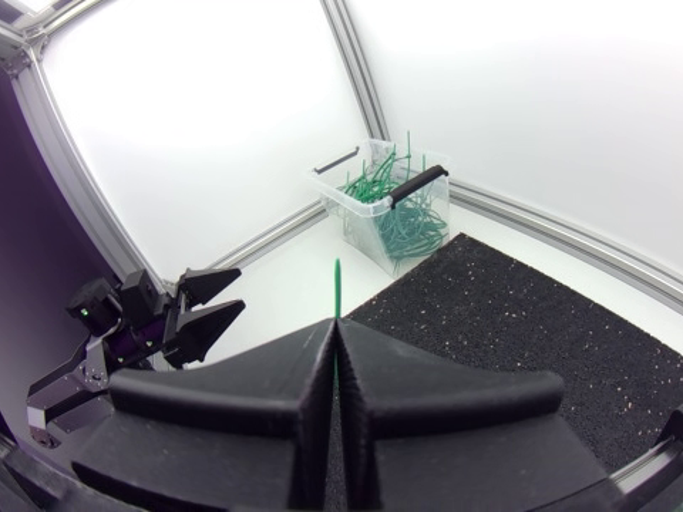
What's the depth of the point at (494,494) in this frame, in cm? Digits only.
2.8
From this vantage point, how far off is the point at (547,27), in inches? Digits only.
12.0
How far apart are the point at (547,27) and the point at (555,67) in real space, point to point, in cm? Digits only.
6.3
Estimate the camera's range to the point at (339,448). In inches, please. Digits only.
13.9
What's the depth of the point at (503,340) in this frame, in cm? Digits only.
39.5
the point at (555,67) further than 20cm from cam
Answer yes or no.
yes
